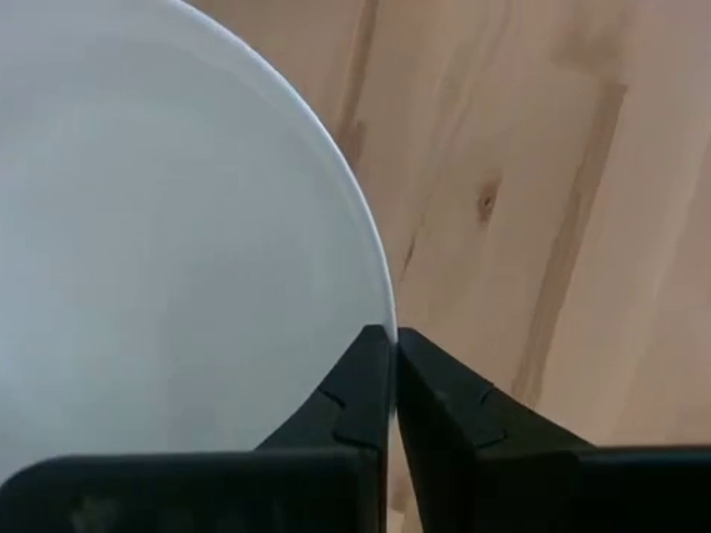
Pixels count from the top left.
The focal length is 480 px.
(1) Not the pixel distance, the real one: how far is the point at (693, 126) from the point at (338, 39)? (Unit: centimetres) Roughly is fine.
Solution: about 16 cm
(2) What's the depth to the point at (693, 126)? (Unit: centimetres) Roughly is fine.
Solution: about 22 cm
(3) closer one? the point at (603, 393) / the point at (276, 190)
Solution: the point at (276, 190)
(4) Estimate depth: the point at (338, 39). (Unit: centimetres) Roughly is fine.
Solution: about 21 cm
(5) Between the point at (276, 190) and the point at (203, 216), what's the distance? (Unit: centimetres) Roughly is fine.
Solution: about 2 cm
